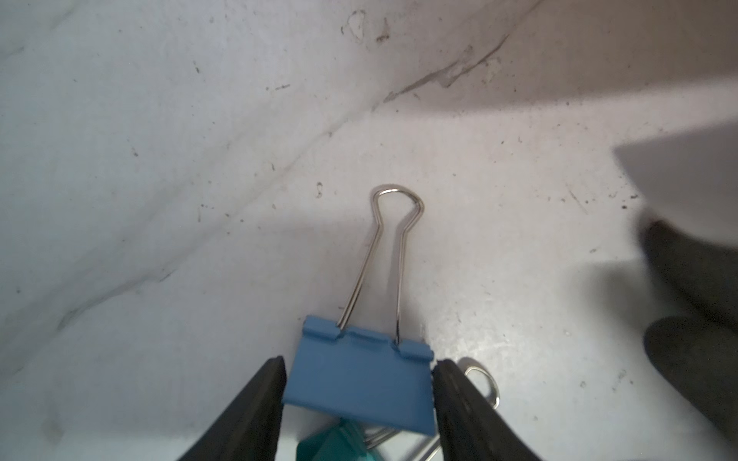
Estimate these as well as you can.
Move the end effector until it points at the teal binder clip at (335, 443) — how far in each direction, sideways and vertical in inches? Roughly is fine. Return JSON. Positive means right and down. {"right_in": 0, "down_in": 1}
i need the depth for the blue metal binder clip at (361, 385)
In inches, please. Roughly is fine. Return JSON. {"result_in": 4}
